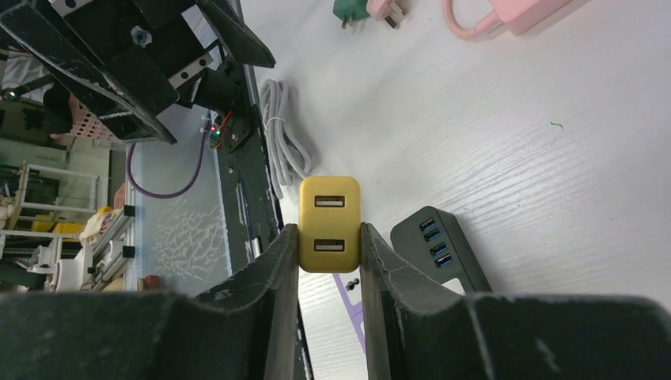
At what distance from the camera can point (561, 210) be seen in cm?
23.5

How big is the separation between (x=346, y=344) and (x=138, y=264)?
1.993 feet

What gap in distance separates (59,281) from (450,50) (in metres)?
1.085

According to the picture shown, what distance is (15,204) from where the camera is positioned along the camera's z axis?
12.255 ft

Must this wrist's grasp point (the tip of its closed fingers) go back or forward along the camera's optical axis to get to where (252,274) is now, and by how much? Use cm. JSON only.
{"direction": "back", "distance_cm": 6.0}

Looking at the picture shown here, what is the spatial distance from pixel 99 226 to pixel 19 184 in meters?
1.778

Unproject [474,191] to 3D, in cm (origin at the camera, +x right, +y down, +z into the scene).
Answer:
(11.5, 0.1, 27.9)

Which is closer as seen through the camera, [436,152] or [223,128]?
[436,152]

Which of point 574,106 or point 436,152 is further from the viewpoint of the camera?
point 436,152

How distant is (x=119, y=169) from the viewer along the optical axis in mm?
4273

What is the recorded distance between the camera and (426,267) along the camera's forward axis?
0.261 metres

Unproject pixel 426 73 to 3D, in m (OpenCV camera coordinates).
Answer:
(0.089, -0.114, 0.330)

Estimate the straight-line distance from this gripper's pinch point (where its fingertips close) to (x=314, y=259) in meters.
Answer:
0.017

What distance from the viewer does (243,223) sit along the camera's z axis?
0.495 metres

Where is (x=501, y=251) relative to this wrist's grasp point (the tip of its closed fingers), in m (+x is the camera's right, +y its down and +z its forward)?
(0.128, 0.029, 0.108)

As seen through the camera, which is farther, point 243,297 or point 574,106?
point 574,106

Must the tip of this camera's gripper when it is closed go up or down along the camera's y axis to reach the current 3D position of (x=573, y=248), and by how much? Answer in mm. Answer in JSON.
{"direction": "down", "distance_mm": 21}

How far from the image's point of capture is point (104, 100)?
243mm

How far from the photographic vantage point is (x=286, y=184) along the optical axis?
413 millimetres

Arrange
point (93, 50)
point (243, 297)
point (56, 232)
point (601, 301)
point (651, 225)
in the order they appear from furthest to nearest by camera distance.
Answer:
1. point (56, 232)
2. point (93, 50)
3. point (651, 225)
4. point (243, 297)
5. point (601, 301)

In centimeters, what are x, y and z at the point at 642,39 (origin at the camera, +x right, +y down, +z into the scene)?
(20.0, -9.8, 22.1)

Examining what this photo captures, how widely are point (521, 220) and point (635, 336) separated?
9.71 inches

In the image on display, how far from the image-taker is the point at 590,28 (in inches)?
9.51

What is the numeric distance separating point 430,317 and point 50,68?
0.939ft

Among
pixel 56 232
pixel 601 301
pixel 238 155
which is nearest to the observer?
pixel 601 301

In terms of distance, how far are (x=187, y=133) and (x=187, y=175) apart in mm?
92

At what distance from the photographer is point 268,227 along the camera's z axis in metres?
0.457
